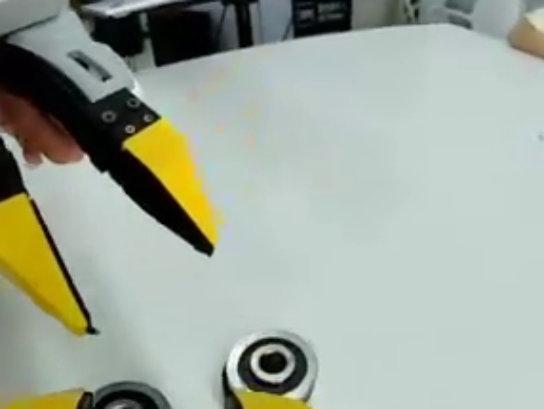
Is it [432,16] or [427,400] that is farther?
[432,16]

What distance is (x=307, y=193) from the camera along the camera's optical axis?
1.020 ft

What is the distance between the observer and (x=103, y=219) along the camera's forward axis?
27.7cm

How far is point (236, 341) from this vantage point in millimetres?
200

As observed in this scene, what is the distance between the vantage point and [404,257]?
254 mm

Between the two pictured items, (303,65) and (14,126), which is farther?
(303,65)

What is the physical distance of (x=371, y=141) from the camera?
1.254ft

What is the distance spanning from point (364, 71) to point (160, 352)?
50.5cm

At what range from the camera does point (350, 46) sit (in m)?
0.694

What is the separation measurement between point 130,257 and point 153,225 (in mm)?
35

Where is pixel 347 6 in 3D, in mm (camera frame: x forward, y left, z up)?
(2122, -497, 1119)

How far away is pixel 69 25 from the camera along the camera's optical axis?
5.85 inches

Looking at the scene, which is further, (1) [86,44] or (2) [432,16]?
(2) [432,16]

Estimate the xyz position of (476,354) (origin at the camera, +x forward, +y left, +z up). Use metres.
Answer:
(0.192, -0.118, -0.080)

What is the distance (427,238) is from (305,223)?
0.089 meters

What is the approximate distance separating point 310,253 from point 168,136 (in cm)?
14.7

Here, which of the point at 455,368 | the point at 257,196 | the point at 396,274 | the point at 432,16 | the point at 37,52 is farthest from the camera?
the point at 432,16

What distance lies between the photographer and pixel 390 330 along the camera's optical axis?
0.208 metres

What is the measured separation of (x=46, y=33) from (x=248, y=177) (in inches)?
8.14

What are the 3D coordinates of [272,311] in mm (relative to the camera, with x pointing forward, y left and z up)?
(218, -2, -58)

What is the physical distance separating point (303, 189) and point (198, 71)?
344 mm

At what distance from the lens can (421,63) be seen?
2.061 feet

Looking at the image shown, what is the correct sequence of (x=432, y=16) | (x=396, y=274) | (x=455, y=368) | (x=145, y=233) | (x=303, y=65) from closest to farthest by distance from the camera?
(x=455, y=368), (x=396, y=274), (x=145, y=233), (x=303, y=65), (x=432, y=16)
